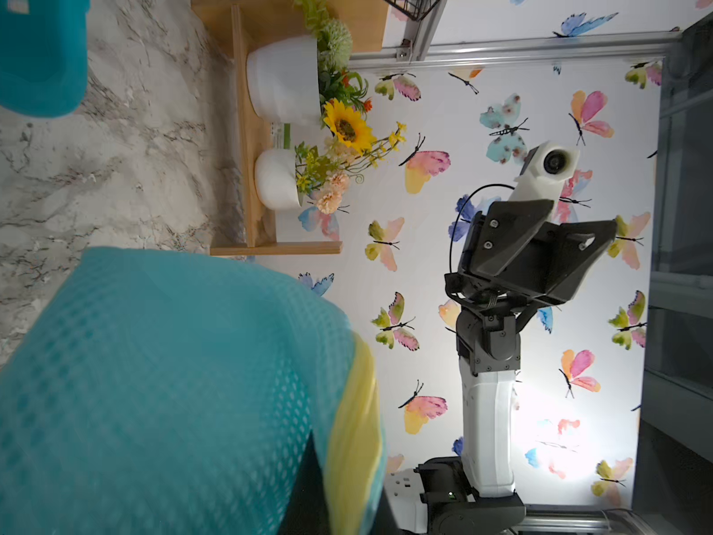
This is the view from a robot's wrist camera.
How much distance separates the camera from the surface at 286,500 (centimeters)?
7.2 cm.

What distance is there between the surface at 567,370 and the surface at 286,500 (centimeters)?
89.1 cm.

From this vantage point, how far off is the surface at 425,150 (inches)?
28.6 in.

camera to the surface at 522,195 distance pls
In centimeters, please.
31.8 cm.

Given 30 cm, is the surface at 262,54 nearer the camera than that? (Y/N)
N.

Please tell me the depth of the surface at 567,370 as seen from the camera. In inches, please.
30.2 in.

